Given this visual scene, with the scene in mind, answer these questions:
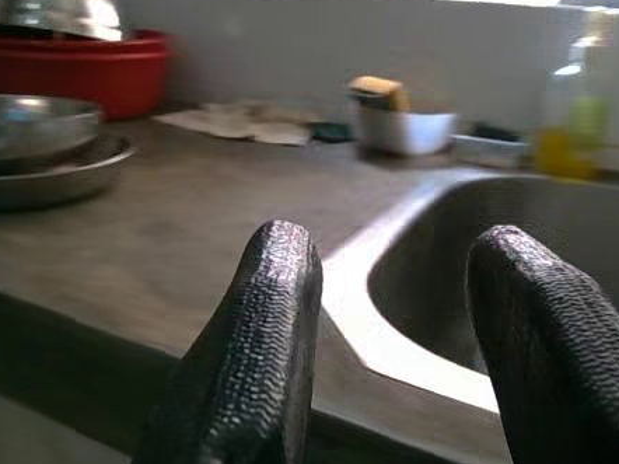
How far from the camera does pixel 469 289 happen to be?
0.344 feet

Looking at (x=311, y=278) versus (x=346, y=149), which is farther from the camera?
(x=346, y=149)

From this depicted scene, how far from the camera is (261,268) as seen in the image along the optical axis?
0.268ft

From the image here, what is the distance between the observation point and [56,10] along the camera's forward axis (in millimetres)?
729

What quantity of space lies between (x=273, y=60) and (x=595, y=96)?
1.520ft

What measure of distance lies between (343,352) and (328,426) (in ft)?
0.164

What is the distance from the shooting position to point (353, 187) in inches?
21.93

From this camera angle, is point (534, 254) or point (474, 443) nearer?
point (534, 254)

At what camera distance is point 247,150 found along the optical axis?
2.223ft

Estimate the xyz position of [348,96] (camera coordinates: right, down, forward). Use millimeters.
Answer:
(57, -199, 816)

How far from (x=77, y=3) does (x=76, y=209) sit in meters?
0.413

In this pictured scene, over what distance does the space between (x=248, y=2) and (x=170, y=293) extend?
0.639 m

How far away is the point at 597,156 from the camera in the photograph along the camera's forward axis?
0.631 meters

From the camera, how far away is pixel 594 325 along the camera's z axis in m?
0.066

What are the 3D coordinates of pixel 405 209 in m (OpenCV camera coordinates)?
(0.086, -0.020, 0.502)

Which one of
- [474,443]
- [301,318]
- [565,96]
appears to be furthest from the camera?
[565,96]

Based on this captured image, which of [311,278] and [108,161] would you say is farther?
[108,161]

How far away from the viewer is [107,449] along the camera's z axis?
37.0 centimetres

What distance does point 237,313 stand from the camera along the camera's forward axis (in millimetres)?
72

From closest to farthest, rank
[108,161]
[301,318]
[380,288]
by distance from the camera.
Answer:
1. [301,318]
2. [380,288]
3. [108,161]

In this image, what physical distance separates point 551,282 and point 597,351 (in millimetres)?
14

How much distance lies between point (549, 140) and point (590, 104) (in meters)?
0.061

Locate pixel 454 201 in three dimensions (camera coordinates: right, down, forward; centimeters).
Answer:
(15.1, -3.2, 57.8)
